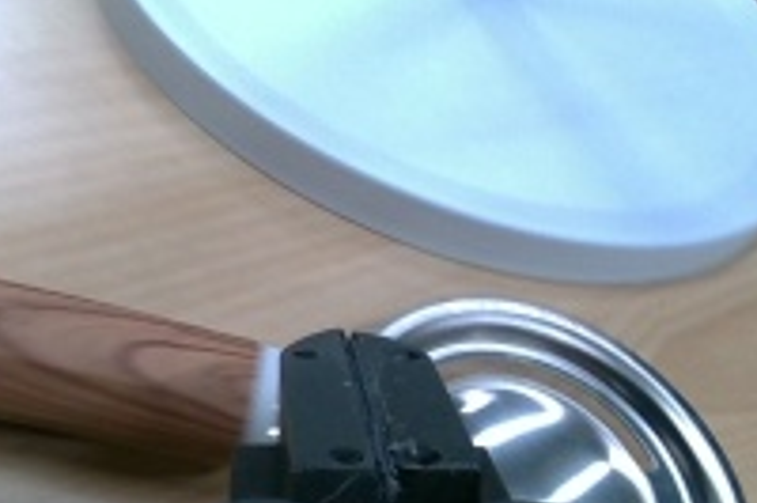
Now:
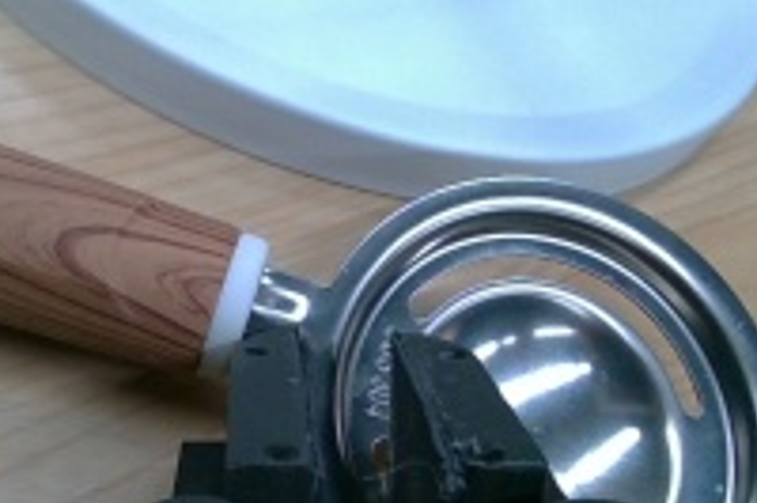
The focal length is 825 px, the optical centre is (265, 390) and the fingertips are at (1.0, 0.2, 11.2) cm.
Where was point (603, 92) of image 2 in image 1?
[685, 188]
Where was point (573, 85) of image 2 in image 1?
[661, 182]
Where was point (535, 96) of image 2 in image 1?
[631, 192]
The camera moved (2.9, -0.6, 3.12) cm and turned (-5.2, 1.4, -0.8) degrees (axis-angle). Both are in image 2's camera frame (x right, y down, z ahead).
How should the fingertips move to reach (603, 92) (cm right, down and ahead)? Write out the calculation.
Match in image 1: (685, 188)
Lens distortion: small
Without the rotation = (685, 188) rotated by (5.2, -1.4, 0.8) degrees = (674, 116)
Disparity in x = 674 - 603 = 71 px
Pixels from centre = 674 - 265 = 409 px
Depth = (focal length * move right - pixels from centre * move ahead) / disparity = (825 * 2.9 - 409 * 3.12) / 71 = (2392.5 - 1276.08) / 71 = 1116.42 / 71 = 15.7 cm
Right of the camera = (x - centre x) * depth / focal length = (603 - 265) * 15.7 / 825 = 6.4 cm
Down from the camera = (y - centre y) * depth / focal length = (92 - 390) * 15.7 / 825 = -5.7 cm
Offset = (right, down, depth) - fingertips = (6.4, -5.7, 15.7) - (1.0, 0.2, 11.2) = (5.4, -5.9, 4.5) cm
Between the fingers? no
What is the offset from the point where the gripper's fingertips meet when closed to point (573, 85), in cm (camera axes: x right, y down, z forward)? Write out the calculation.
Match in image 1: (661, 182)
Lens distortion: small
Without the rotation = (661, 182) rotated by (5.2, -1.4, 0.8) degrees = (650, 109)
Disparity in x = 650 - 573 = 77 px
Pixels from centre = 650 - 265 = 385 px
Depth = (focal length * move right - pixels from centre * move ahead) / disparity = (825 * 2.9 - 385 * 3.12) / 77 = (2392.5 - 1201.2) / 77 = 1191.3 / 77 = 15.5 cm
Right of the camera = (x - centre x) * depth / focal length = (573 - 265) * 15.5 / 825 = 5.8 cm
Down from the camera = (y - centre y) * depth / focal length = (85 - 390) * 15.5 / 825 = -5.7 cm
Offset = (right, down, depth) - fingertips = (5.8, -5.7, 15.5) - (1.0, 0.2, 11.2) = (4.8, -5.9, 4.3) cm
Between the fingers? no
